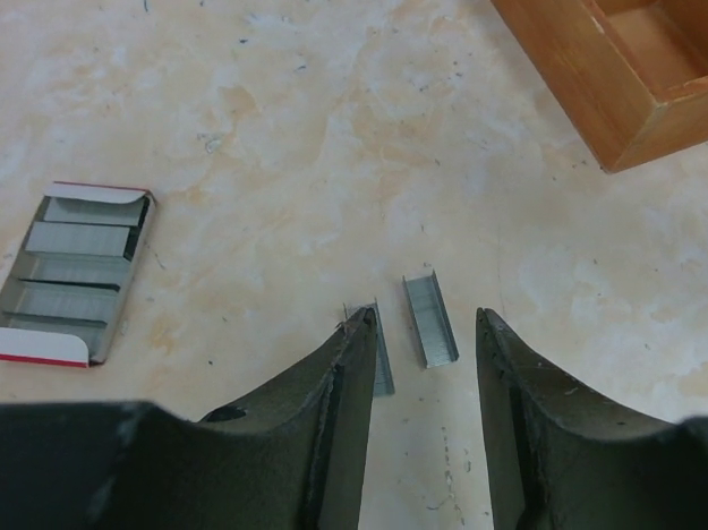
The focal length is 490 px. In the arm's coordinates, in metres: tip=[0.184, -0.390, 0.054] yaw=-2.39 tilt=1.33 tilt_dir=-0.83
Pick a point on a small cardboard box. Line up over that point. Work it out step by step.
Small cardboard box: at (54, 315)
Where the gripper would land: (418, 357)
Gap right in the image ≈ -0.133 m
Gap up in the image ≈ 0.010 m
Image right, in the arm's axes = (cos(yaw), sin(yaw)) = (cos(-2.39), sin(-2.39)) = (-0.731, -0.683)
Image up, in the arm's axes = (-sin(yaw), cos(yaw)) = (0.683, -0.731)
Move = gap right × image right + gap up × image up = -0.133 × (-0.731, -0.683) + 0.010 × (0.683, -0.731) = (0.104, 0.084) m
New position = tip + move = (0.184, -0.390) + (0.104, 0.084) = (0.288, -0.306) m
Distance to move = √(0.104² + 0.084²) = 0.134 m
Lined up before the move (within 0.02 m)? 0.134 ≥ 0.02, so no
